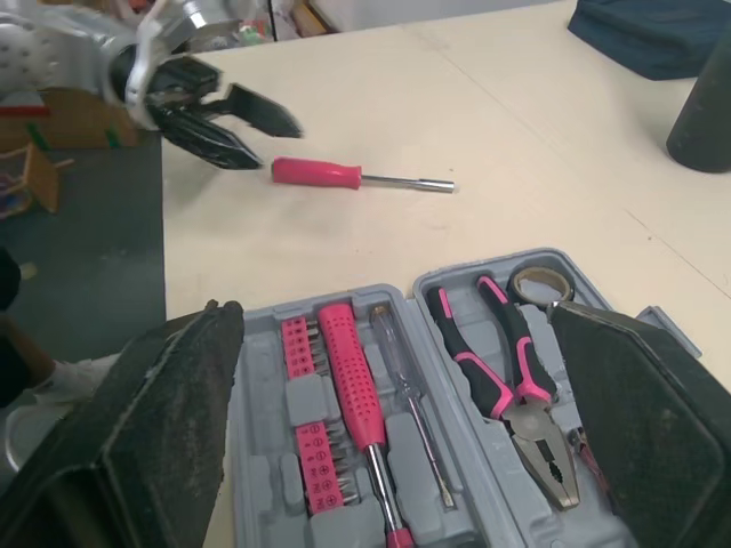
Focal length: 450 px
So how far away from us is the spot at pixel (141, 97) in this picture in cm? About 32.8 centimetres
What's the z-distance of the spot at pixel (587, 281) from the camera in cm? About 30.3 centimetres
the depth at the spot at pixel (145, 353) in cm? About 6.9 centimetres
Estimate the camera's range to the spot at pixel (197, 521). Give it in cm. About 6.9 centimetres
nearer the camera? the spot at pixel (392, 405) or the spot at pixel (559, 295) The spot at pixel (392, 405)
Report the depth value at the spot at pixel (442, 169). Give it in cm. About 42.3 centimetres
